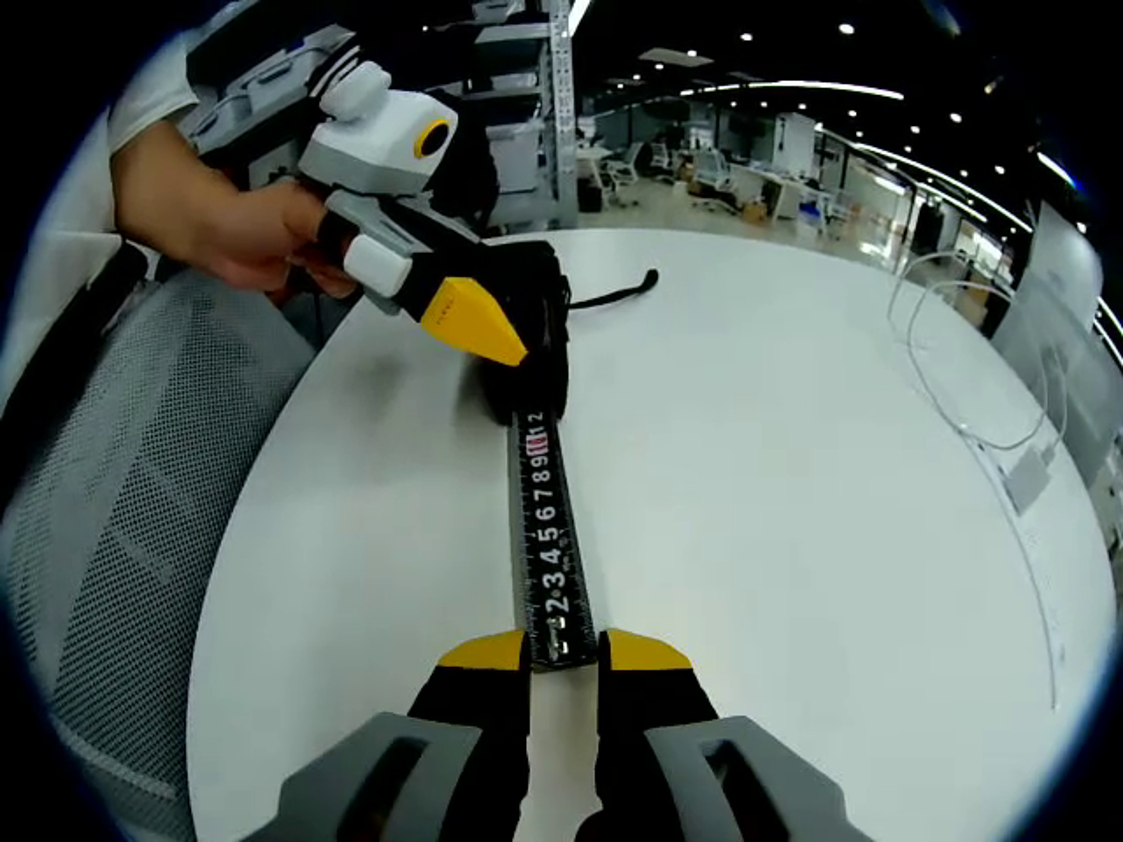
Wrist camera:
With the gripper opened to 1.1 cm, will the tape measure seen at (548, 553) fit between the fingers? True or false? false
